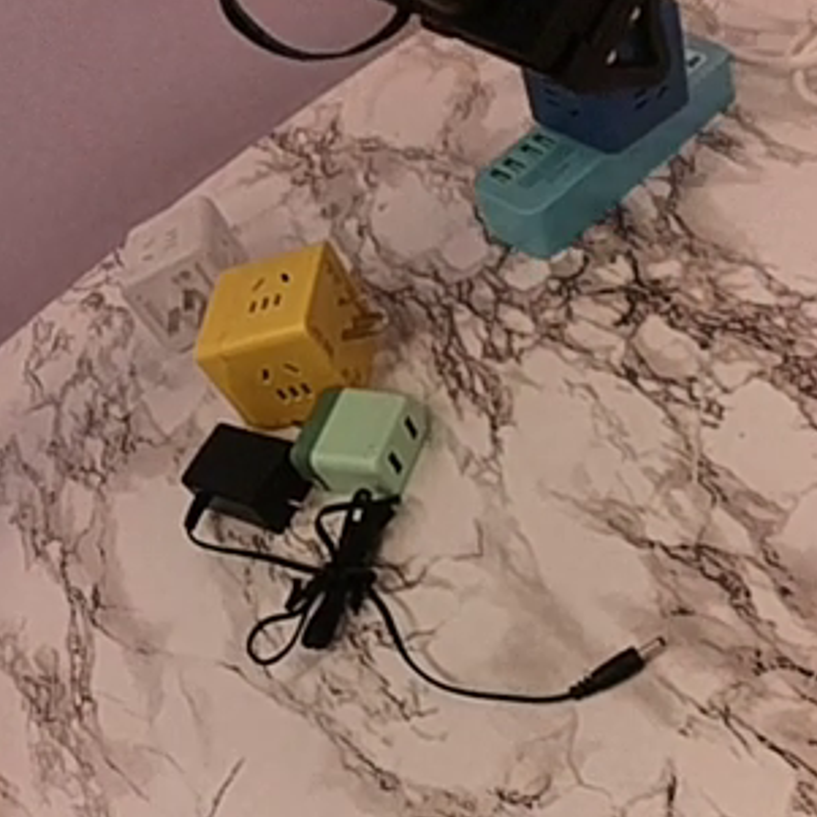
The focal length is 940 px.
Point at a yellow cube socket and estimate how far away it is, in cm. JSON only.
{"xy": [289, 329], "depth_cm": 38.5}
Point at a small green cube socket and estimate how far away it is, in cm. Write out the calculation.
Location: (362, 443)
Endpoints: (304, 423), (415, 460)
Size in the image = sqrt((415 - 304)^2 + (460 - 423)^2) = 117 px
Physical size ≈ 5.0 cm
Distance = focal length * physical size / size in the image = 940 * 5.0 / 117 = 40.2 cm
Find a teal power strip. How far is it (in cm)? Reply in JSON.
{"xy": [546, 191], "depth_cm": 42.5}
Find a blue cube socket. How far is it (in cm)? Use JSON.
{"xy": [609, 123], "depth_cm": 41.2}
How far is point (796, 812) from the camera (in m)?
0.26
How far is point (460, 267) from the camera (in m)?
0.46
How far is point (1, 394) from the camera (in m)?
0.56
